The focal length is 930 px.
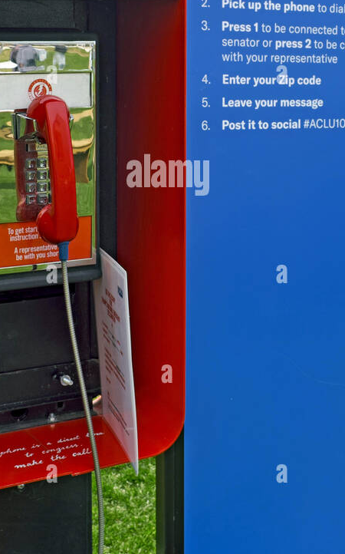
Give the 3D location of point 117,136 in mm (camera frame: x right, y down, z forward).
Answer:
(-124, -317, 2092)

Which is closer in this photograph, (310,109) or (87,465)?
(87,465)

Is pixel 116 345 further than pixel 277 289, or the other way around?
pixel 277 289

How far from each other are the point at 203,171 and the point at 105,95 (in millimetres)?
340

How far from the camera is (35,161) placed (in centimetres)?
173

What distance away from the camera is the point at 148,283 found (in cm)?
210

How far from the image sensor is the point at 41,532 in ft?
6.59

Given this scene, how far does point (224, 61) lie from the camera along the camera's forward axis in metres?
2.18

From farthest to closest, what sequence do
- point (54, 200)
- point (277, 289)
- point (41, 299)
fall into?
point (277, 289)
point (41, 299)
point (54, 200)

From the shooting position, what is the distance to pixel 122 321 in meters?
1.92

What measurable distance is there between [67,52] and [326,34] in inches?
33.3

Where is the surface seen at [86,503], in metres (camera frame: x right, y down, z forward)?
(-0.19, 0.49, 2.06)

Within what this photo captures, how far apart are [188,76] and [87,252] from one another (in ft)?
1.74

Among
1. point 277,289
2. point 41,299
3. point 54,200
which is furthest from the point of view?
point 277,289

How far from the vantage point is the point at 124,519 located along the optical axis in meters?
3.70

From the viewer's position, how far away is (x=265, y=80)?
2.25 meters

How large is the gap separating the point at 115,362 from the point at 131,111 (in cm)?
55

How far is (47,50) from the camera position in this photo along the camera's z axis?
5.69 ft

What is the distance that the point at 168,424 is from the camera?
2.09m

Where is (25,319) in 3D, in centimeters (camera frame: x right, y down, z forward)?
(-31, 9, 200)

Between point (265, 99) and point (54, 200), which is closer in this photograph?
point (54, 200)

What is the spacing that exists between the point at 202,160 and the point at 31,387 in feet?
2.18

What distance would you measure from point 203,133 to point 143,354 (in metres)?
0.54
